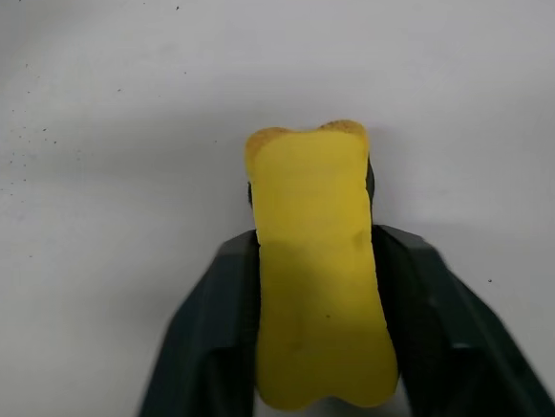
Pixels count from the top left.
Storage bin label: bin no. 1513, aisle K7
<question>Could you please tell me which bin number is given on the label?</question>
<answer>Bin no. 1513</answer>
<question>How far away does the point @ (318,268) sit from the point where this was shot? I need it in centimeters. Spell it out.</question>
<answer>eight centimetres</answer>
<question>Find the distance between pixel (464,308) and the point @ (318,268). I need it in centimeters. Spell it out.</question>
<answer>three centimetres</answer>
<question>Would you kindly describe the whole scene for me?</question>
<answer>A yellow object with a notched, bone-like outline and brownish patches at its far end sits between two dark gripper fingers. Behind it is a plain, pale surface with some tiny dark specks, mostly towards the left.</answer>
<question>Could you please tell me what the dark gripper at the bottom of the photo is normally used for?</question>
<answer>Grasping and holding objects</answer>
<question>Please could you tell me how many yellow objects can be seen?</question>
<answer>There is one yellow object.</answer>
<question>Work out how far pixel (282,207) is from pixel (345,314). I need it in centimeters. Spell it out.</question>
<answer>three centimetres</answer>
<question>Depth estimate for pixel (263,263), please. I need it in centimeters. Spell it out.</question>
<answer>eight centimetres</answer>
